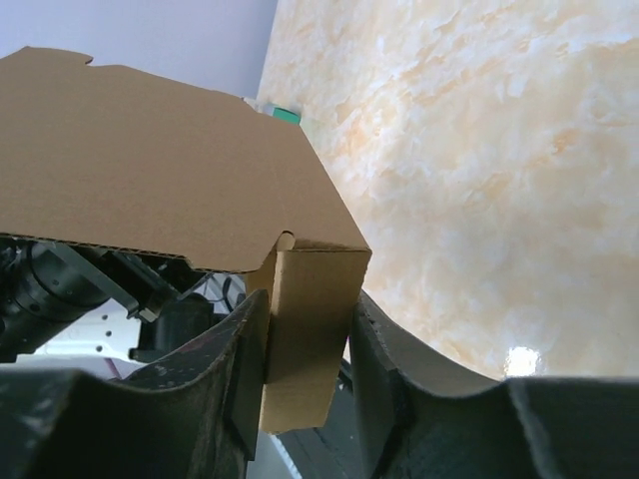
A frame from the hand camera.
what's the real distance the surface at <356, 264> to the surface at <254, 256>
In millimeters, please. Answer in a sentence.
My estimate is 31 millimetres.
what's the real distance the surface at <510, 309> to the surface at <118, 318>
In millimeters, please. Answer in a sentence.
My estimate is 407 millimetres.
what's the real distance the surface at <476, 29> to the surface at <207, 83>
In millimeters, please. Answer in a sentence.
My estimate is 552 millimetres.
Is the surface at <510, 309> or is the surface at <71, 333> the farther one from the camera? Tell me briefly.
Looks like the surface at <71, 333>.
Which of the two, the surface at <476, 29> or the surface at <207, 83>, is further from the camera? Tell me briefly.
The surface at <207, 83>, I'd say.
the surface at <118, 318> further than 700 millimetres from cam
No
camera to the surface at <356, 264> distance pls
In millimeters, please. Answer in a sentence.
The depth is 115 millimetres.
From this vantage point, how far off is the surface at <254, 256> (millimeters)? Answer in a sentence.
The depth is 103 millimetres.
